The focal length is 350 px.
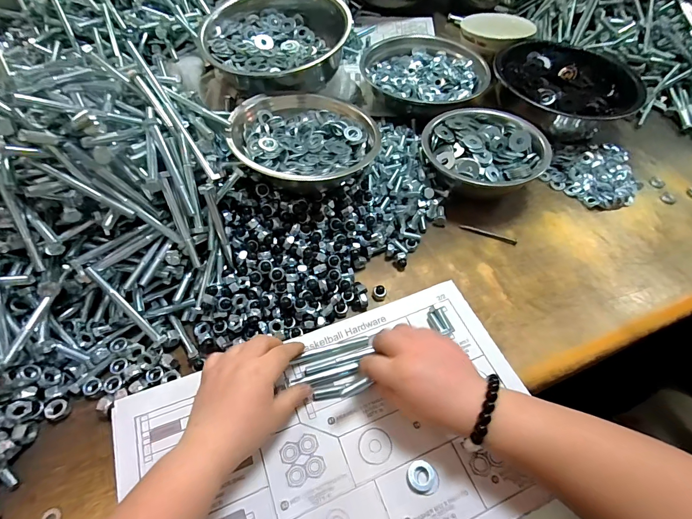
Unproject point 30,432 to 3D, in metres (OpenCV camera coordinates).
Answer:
(-0.299, 0.164, 0.334)

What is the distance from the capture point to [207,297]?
1.294 ft

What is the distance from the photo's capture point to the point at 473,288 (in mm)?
447

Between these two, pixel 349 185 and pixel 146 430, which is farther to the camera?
pixel 349 185

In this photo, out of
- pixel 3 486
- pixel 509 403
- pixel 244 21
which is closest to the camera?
pixel 509 403

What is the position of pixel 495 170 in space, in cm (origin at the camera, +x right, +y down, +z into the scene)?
(20.6, -12.3, 48.6)

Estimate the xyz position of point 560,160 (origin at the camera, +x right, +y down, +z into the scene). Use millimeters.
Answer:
(351, -162, 578)

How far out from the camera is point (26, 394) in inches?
13.28

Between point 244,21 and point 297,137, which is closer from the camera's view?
point 297,137

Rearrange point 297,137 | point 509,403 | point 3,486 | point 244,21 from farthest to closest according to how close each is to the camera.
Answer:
point 244,21
point 297,137
point 3,486
point 509,403

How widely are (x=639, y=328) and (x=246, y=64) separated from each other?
62.3 cm

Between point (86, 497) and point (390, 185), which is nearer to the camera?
point (86, 497)

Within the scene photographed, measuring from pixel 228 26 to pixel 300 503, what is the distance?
2.139 feet

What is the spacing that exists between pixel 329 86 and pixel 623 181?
19.45 inches

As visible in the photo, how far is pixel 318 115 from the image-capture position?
0.472 m

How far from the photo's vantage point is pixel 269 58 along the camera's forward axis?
0.523 metres

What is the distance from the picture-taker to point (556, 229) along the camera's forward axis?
0.510 m

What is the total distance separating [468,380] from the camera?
0.287m

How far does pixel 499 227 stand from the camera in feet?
1.654

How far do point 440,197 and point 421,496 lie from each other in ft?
1.208

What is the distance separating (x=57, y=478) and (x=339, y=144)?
44.7 centimetres

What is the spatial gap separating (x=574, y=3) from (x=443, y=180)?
61.1 cm

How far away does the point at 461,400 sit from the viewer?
0.911 ft
